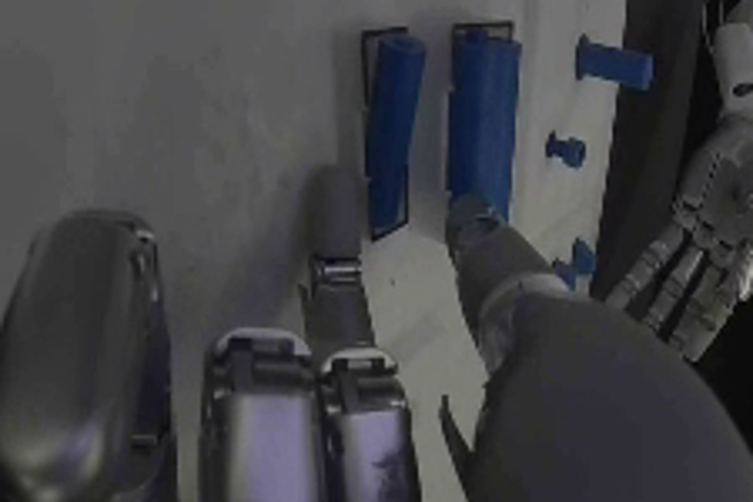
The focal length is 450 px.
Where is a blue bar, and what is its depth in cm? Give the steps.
Pixel: (483, 112)
Endpoints: (448, 118), (512, 123)
Size in the image = √((512 - 448)² + (123 - 118)²) = 64 px
Physical size ≈ 2.3 cm
Distance = focal length · physical size / size in the image = 450 · 2.3 / 64 = 16.2 cm
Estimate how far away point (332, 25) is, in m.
0.127
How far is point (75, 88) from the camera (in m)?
0.079
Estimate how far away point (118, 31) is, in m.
0.083
